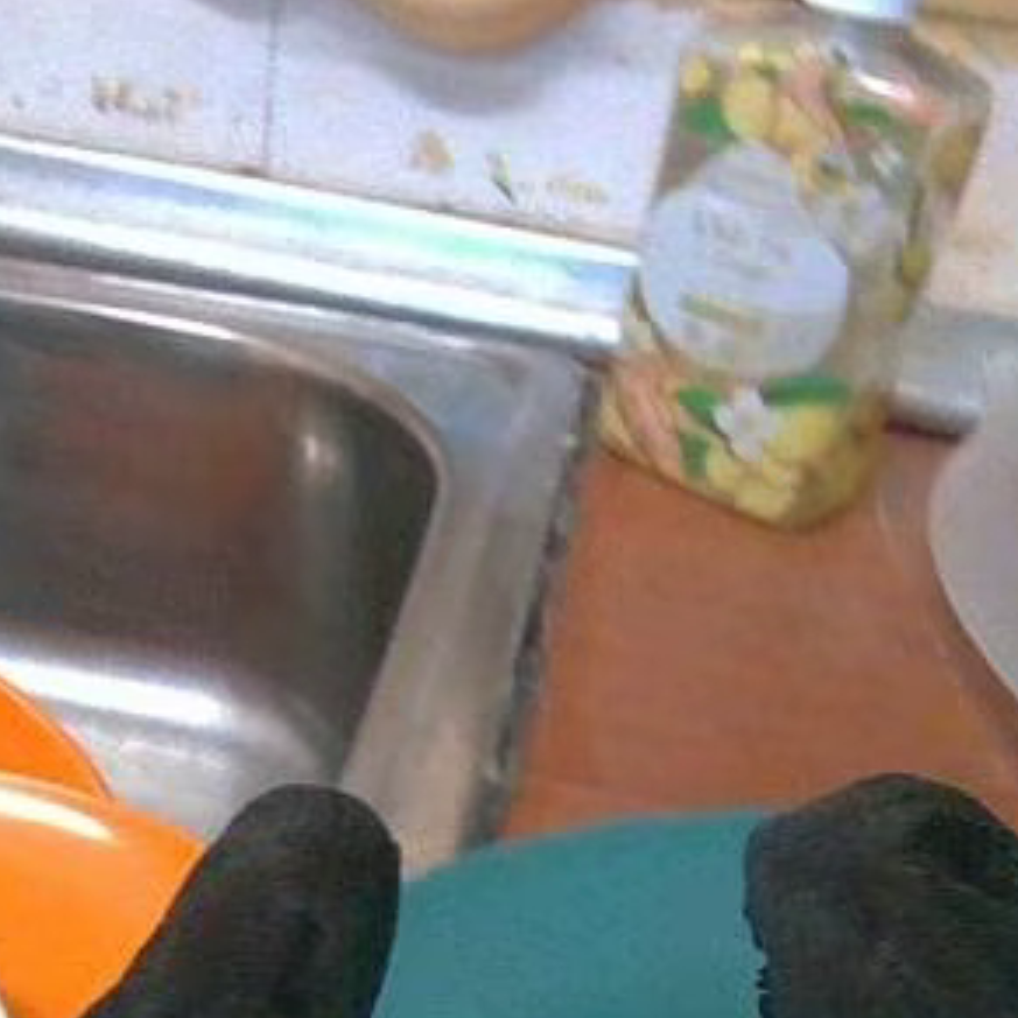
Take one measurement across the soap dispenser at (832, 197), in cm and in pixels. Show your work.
Real span: about 7.7 cm
Edges: (665, 143), (938, 232)
Span in the image = sqrt((938 - 665)^2 + (232 - 143)^2) = 287 px
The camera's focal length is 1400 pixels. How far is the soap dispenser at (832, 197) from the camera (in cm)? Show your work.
Depth = focal length * real span / span in the image = 1400 * 7.7 / 287 = 37.6 cm
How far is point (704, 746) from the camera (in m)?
0.31
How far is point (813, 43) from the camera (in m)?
0.35
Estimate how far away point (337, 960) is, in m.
0.08
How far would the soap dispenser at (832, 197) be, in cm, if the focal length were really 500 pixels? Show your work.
Depth = focal length * real span / span in the image = 500 * 7.7 / 287 = 13.4 cm
